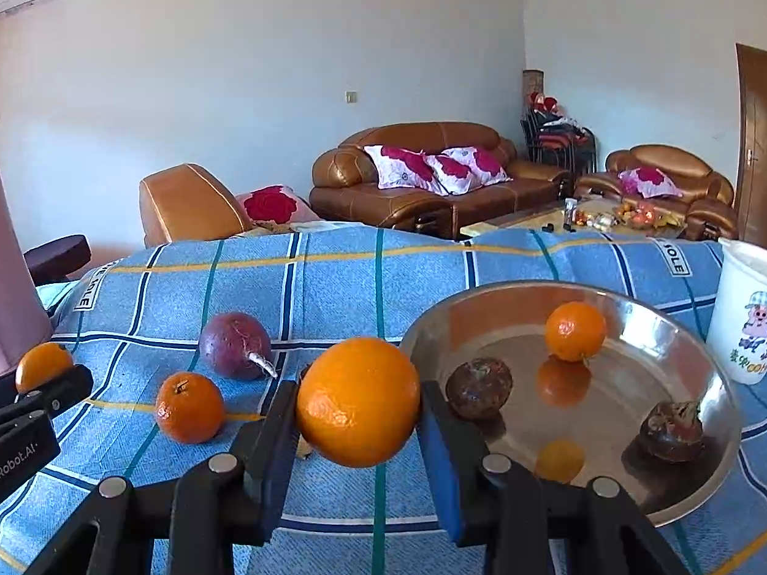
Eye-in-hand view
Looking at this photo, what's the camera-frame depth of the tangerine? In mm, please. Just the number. 235
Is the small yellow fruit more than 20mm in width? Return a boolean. True
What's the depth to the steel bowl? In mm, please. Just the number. 285
